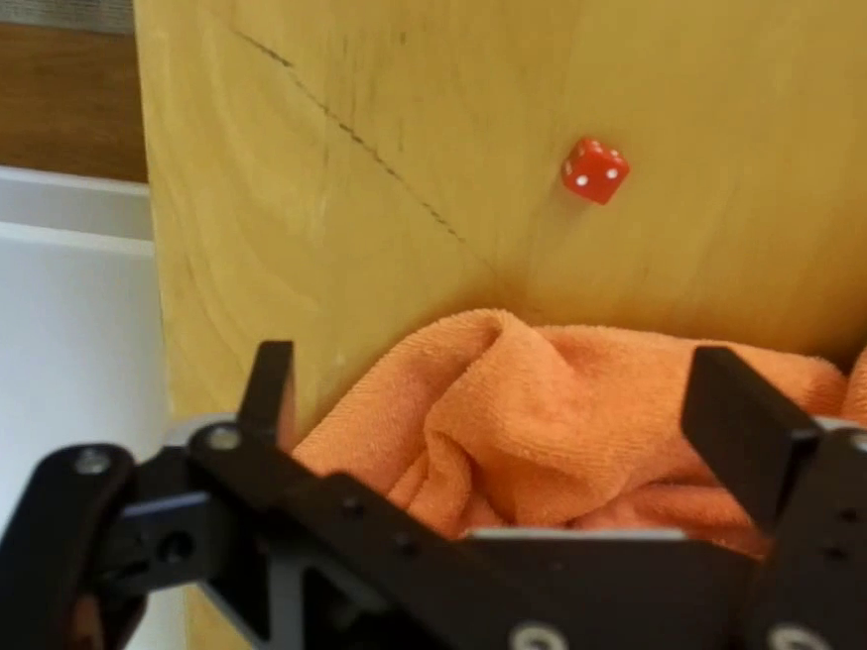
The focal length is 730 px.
**Question:** Judging by the image, how wide do you think the small red die is? Round it.
**Answer:** 2 cm

**Question:** The small red die is how far from the camera? Round it.
**Answer:** 24 cm

